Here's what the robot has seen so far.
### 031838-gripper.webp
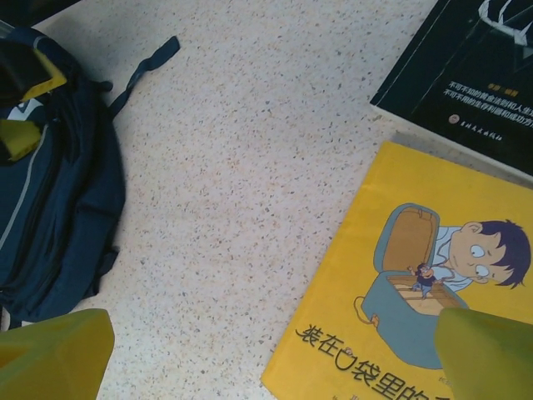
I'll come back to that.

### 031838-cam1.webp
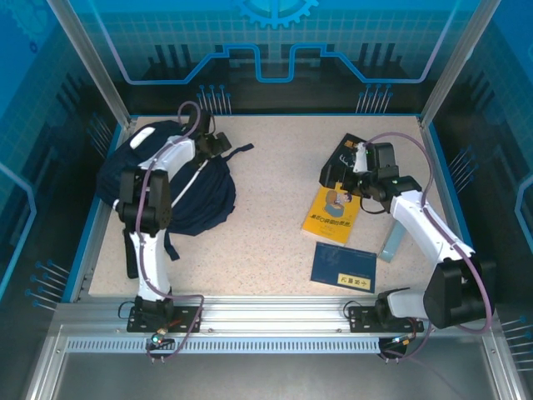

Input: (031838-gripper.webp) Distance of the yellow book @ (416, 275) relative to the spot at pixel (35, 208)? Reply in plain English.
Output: Around 41.1cm.
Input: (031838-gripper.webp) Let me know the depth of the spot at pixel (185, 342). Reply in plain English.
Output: 31.5cm, roughly.
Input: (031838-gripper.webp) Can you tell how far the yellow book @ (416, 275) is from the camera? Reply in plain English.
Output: That's 21.4cm.
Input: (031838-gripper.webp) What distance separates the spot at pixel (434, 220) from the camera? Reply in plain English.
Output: Around 21.4cm.
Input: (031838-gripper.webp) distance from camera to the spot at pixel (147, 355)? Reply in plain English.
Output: Estimated at 33.8cm.
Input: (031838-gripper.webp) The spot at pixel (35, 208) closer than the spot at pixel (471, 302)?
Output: No
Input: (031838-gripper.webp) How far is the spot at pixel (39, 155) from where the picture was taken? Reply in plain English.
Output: Somewhere near 39.8cm.
